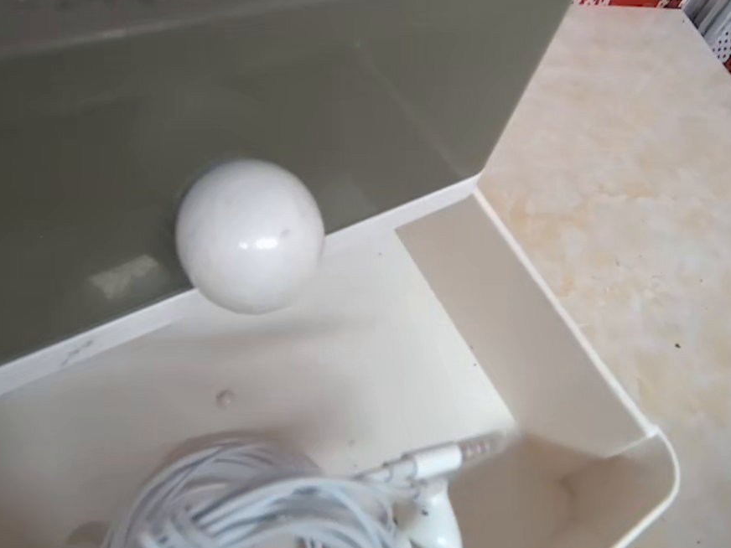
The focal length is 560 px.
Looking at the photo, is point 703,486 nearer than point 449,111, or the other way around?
point 449,111

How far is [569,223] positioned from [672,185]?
0.113 meters

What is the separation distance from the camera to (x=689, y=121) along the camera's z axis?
19.30 inches

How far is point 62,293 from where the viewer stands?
0.115m

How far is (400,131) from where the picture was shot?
0.453 ft

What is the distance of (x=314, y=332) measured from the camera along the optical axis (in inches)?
8.46

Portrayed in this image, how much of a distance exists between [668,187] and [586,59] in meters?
0.138

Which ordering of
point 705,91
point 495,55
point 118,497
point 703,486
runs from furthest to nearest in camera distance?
point 705,91 → point 703,486 → point 118,497 → point 495,55

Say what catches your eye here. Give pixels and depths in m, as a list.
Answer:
- open white drawer tier (650,493): 0.163 m

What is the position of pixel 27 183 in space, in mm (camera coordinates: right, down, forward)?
(-53, -13, 90)

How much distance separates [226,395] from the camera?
0.195 m

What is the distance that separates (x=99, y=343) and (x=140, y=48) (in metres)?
0.076

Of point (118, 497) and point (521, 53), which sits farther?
point (118, 497)

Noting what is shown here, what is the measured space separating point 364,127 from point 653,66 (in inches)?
19.66

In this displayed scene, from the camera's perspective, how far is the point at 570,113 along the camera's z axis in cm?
45.6

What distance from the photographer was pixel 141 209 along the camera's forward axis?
108 millimetres

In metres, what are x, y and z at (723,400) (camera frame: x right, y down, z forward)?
(0.224, 0.075, 0.346)

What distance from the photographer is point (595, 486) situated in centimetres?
18.8
